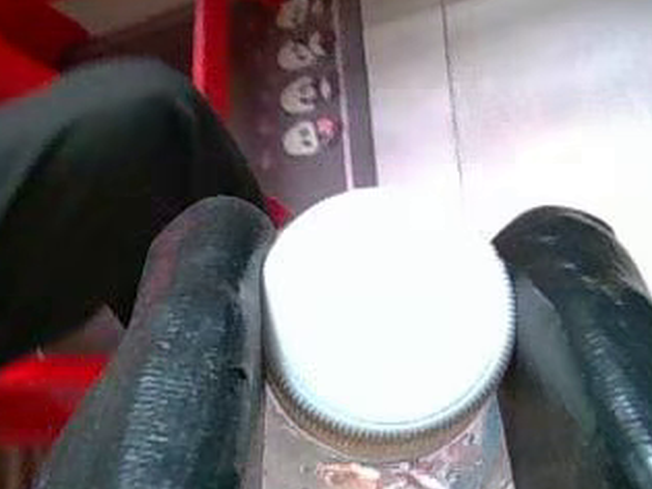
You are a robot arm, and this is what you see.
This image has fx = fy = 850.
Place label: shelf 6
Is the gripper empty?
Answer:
No, it is holding a container with a lid.
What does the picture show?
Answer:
Two dark gripper fingers hold a clear container with a round white lid above a pale floor, with red objects and a dark mat with light face-like patterns nearby.
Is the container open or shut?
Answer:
The container is shut.
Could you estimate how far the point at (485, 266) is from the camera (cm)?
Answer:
approx. 8.7cm
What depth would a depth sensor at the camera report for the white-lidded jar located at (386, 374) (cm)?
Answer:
approx. 8.3cm
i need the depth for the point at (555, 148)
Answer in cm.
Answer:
approx. 78.0cm
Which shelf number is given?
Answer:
The label gives shelf 6.
